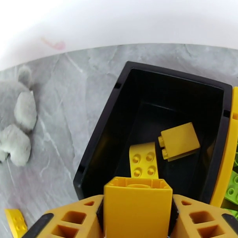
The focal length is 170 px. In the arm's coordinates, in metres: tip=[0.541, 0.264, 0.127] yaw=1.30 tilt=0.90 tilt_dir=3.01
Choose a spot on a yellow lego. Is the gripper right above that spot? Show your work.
Yellow lego: at (138, 204)
Where the gripper would land: (139, 202)
Gap right in the picture ≈ 0.005 m
Gap up in the picture ≈ 0.001 m
Picture right, in the arm's axes = (cos(yaw), sin(yaw)) = (cos(1.30), sin(1.30)) = (0.267, 0.964)
Picture up, in the arm's axes = (-sin(yaw), cos(yaw)) = (-0.964, 0.267)
Move = gap right * picture right + gap up * picture up = 0.005 * (0.267, 0.964) + 0.001 * (-0.964, 0.267) = (0.000, 0.005) m
Goal = tip + move = (0.541, 0.264) + (0.000, 0.005) = (0.541, 0.269) m
Length of the move = sqrt(0.000^2 + 0.005^2) = 0.005 m
Lined up (within 0.02 m)? 0.005 < 0.02, so yes
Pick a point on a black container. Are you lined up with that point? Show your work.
Black container: at (171, 76)
Where the gripper would land: (139, 202)
Gap right in the picture ≈ 0.029 m
Gap up in the picture ≈ 0.114 m
Picture right, in the arm's axes = (cos(yaw), sin(yaw)) = (cos(1.30), sin(1.30)) = (0.267, 0.964)
Picture up, in the arm's axes = (-sin(yaw), cos(yaw)) = (-0.964, 0.267)
Move = gap right * picture right + gap up * picture up = 0.029 * (0.267, 0.964) + 0.114 * (-0.964, 0.267) = (-0.102, 0.058) m
Goal = tip + move = (0.541, 0.264) + (-0.102, 0.058) = (0.439, 0.322) m
Length of the move = sqrt((-0.102)^2 + 0.058^2) = 0.117 m
Lined up (within 0.02 m)? 0.117 >= 0.02, so no
